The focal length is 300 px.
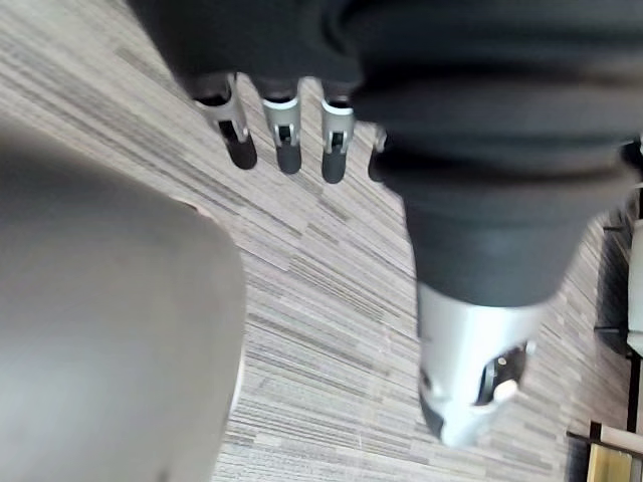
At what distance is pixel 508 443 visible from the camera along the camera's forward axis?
105.1 centimetres

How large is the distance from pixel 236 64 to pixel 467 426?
0.517ft

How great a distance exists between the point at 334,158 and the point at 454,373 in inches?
5.17

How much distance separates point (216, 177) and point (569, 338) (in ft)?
5.47

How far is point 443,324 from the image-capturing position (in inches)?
4.29

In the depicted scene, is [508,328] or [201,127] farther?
[201,127]

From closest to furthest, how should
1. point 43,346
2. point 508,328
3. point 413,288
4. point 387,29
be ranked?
1. point 387,29
2. point 43,346
3. point 508,328
4. point 413,288

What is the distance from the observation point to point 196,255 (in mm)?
108

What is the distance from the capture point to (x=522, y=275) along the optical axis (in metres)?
0.08

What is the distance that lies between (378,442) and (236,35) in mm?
891

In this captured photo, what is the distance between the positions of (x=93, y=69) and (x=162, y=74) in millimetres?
107

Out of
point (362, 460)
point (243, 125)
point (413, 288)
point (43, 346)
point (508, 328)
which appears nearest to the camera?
point (43, 346)

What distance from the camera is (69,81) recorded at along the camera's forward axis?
0.50 metres

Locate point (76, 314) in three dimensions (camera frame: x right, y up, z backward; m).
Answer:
(-0.062, -0.016, -0.076)

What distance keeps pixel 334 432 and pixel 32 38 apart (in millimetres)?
938

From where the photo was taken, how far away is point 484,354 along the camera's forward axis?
4.31 inches

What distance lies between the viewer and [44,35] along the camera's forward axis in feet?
1.60

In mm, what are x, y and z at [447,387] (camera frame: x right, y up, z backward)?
(50, -56, -124)

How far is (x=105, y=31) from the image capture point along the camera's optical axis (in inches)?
20.98

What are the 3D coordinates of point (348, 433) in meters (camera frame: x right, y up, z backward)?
(0.050, -0.433, -0.719)

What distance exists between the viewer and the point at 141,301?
0.09 meters

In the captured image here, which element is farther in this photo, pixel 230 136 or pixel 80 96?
pixel 80 96
